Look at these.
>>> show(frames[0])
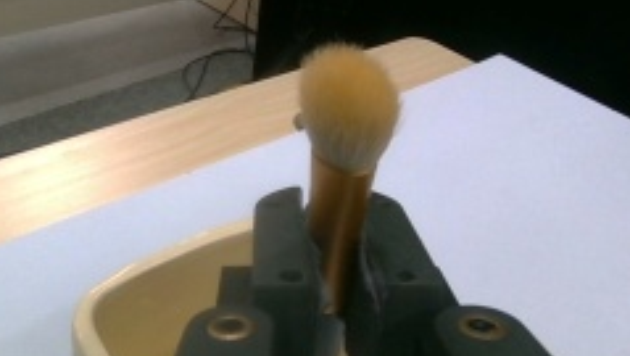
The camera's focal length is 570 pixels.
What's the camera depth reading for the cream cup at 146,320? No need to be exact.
It's roughly 17cm from the lens.

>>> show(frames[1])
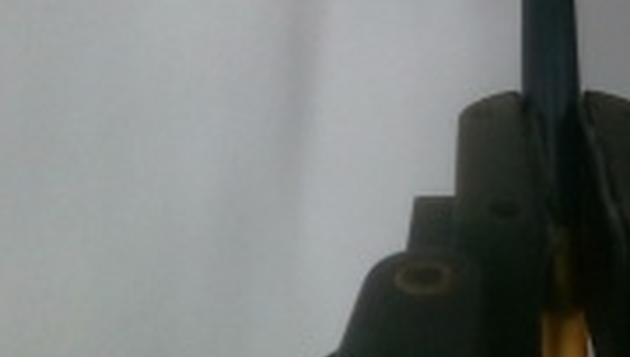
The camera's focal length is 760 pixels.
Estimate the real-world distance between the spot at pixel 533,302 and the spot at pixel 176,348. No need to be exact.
Just about 12cm.

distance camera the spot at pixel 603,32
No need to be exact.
It's 18cm away.

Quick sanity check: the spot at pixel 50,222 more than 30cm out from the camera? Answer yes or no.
no

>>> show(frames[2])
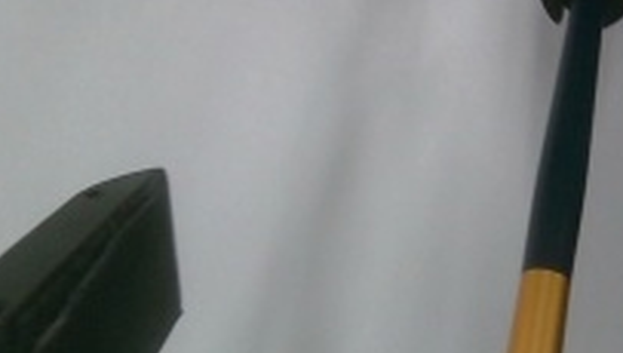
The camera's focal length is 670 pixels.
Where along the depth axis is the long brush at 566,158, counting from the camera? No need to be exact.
11cm or so.

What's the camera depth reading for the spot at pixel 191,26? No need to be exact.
Its depth is about 20cm.

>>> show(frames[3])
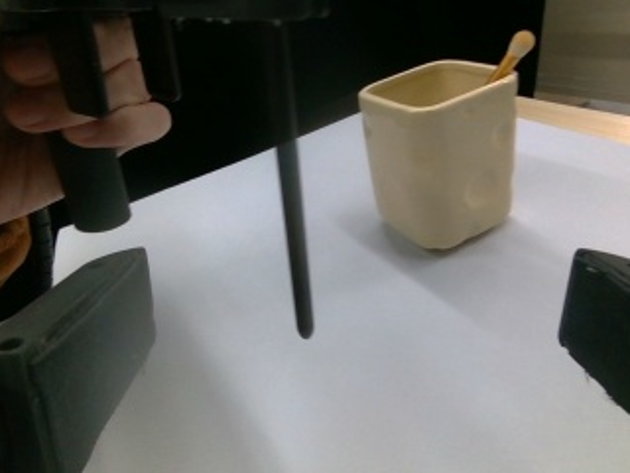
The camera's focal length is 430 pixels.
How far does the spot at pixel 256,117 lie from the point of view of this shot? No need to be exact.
Somewhere near 88cm.

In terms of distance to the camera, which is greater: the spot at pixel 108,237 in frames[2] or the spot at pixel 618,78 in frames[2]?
The spot at pixel 618,78 in frames[2] is the more distant one.

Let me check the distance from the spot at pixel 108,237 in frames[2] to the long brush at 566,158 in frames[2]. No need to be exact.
I'd say 7cm.

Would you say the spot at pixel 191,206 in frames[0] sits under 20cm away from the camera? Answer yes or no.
no

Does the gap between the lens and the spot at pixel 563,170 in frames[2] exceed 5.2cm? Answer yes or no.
yes

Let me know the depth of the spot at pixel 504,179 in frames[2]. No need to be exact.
Roughly 19cm.

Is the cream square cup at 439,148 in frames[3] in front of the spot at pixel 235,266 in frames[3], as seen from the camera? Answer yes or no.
yes

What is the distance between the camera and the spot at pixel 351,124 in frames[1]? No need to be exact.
Its depth is about 18cm.

